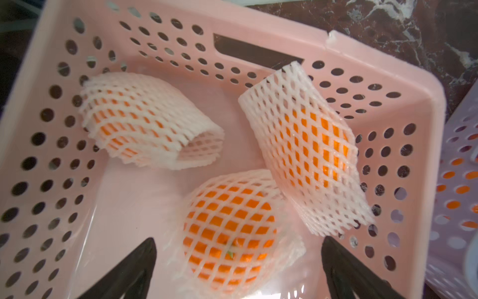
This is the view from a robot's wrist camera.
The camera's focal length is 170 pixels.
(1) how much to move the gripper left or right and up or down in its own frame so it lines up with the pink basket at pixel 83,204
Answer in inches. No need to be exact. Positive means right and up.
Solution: -6, -1
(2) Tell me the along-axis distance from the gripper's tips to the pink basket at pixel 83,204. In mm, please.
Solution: 52
